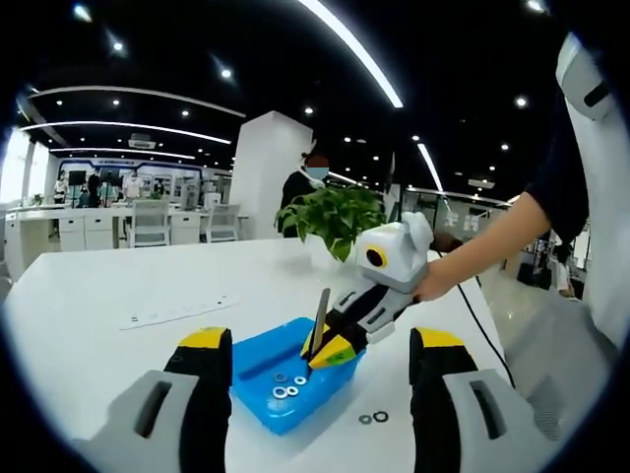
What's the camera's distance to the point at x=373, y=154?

4.84 metres.

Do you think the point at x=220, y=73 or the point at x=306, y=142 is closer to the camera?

The point at x=220, y=73.

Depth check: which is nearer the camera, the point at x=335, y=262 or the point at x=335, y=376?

The point at x=335, y=376.

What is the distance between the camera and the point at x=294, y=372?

0.24 metres.

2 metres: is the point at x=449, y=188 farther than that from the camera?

Yes.

